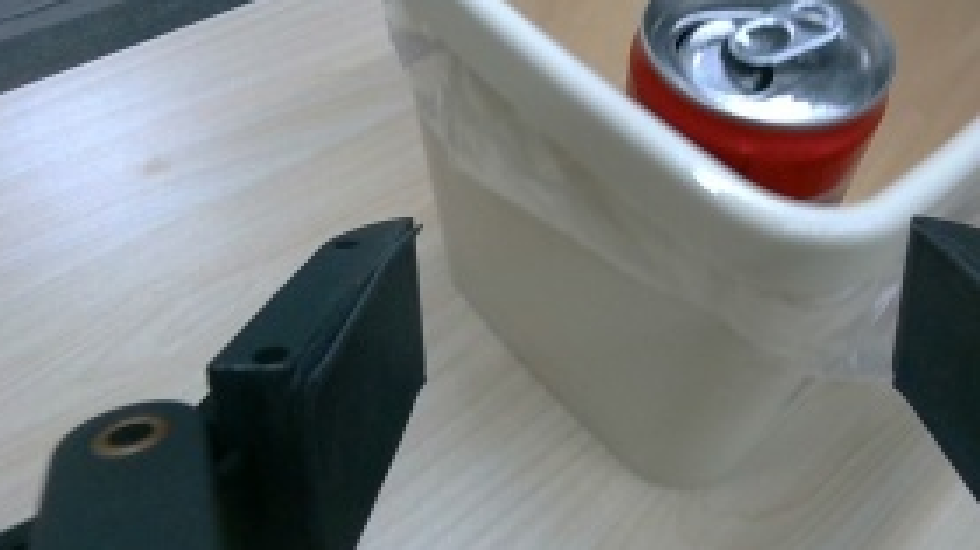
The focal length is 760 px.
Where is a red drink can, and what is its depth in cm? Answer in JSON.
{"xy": [761, 54], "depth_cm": 15.8}
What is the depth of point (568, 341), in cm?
23.3
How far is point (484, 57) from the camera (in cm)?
16.6
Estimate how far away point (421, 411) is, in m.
0.26
